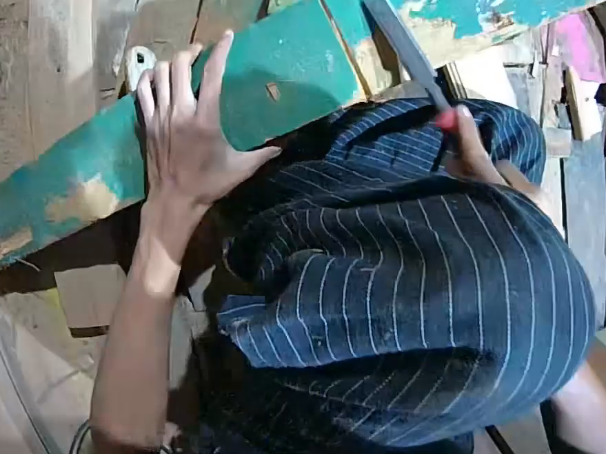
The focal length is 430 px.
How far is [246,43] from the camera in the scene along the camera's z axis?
0.342m

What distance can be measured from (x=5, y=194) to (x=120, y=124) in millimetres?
201

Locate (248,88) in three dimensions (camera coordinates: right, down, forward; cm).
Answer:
(-4.8, -11.9, 35.2)

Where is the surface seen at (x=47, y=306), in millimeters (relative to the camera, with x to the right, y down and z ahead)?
(-409, 142, 587)

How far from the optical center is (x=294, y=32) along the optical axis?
1.086ft

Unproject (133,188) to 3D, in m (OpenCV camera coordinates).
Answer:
(-0.170, -0.035, 0.399)

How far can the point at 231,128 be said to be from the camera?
36.0 centimetres

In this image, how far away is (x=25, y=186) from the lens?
419 millimetres

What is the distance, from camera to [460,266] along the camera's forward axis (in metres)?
0.169

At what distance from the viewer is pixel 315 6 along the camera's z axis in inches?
12.61

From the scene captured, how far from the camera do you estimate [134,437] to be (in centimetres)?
31.7

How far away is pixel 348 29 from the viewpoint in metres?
0.322

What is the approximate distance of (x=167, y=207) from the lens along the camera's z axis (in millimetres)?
345
